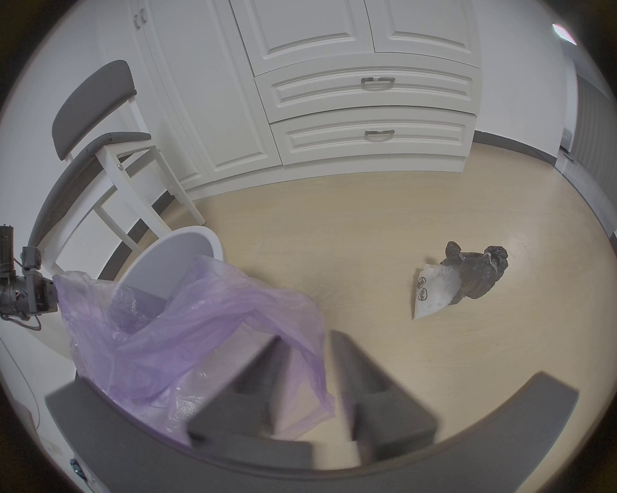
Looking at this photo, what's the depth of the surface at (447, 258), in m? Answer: Around 0.251 metres
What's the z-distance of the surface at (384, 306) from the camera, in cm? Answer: Around 30.5 centimetres
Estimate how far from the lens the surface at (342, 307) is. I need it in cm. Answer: Around 32.4 centimetres
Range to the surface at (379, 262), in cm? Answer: Around 37.1 centimetres
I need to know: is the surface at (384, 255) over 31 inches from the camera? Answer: No
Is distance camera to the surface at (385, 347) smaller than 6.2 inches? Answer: No
